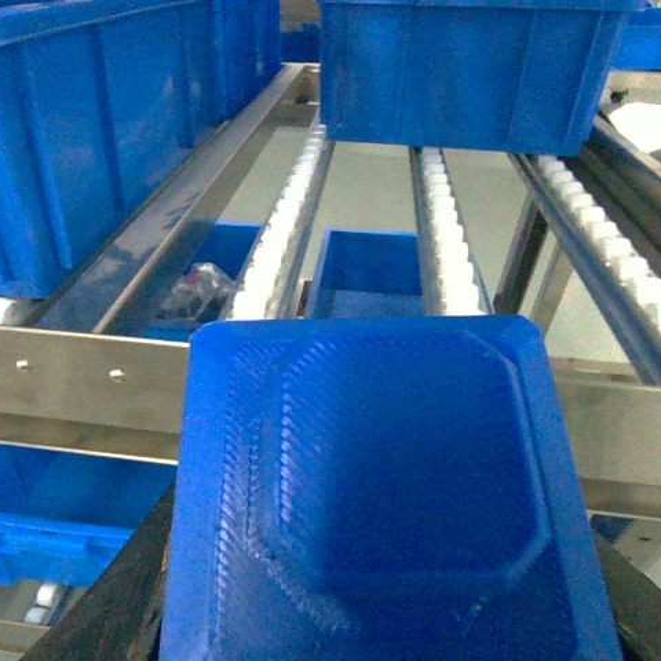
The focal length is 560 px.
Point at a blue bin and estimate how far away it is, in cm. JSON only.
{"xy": [471, 70], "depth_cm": 62.9}
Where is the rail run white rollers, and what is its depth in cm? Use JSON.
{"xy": [280, 234], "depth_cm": 48.3}
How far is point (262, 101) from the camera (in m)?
0.827
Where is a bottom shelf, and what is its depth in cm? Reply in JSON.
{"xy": [18, 379], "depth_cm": 32.1}
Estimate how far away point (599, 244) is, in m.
0.499
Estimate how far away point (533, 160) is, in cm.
69.5
